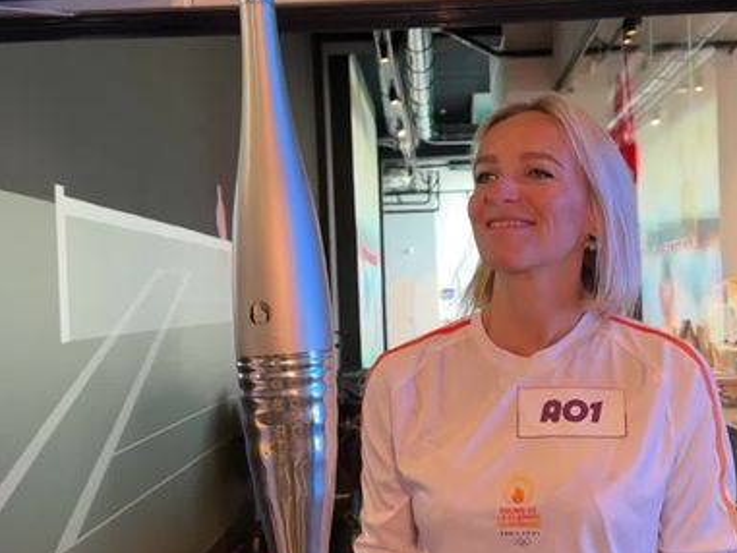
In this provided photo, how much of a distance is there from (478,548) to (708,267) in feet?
19.8

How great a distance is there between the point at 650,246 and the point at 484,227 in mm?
7563

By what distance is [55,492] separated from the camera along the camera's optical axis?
3.29 metres

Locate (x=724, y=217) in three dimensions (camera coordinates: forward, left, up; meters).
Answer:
(6.49, -2.44, 0.41)

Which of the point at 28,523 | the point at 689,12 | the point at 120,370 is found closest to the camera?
the point at 689,12

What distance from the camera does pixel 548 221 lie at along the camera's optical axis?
1.17 m

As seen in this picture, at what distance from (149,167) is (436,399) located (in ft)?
11.5

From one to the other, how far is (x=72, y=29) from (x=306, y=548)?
172 centimetres

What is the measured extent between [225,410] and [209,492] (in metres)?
0.64

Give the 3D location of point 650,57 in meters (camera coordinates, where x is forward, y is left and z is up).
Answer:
(7.29, -2.16, 1.68)

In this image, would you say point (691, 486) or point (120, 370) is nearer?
point (691, 486)

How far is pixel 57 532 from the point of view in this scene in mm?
3312

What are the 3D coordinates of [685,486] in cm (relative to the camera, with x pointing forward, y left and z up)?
(111, -37, -25)

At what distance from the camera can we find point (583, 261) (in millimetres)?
1271

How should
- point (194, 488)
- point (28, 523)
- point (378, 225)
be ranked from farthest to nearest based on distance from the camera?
point (378, 225), point (194, 488), point (28, 523)

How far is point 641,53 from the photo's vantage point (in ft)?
24.7

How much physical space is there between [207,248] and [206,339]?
510 mm

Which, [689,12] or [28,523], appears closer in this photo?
[689,12]

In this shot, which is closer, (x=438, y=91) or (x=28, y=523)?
(x=28, y=523)

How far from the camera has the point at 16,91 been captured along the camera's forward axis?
3.04 metres

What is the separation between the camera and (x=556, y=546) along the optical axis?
109cm

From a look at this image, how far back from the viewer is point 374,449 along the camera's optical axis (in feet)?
4.11

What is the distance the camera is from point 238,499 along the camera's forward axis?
20.2ft
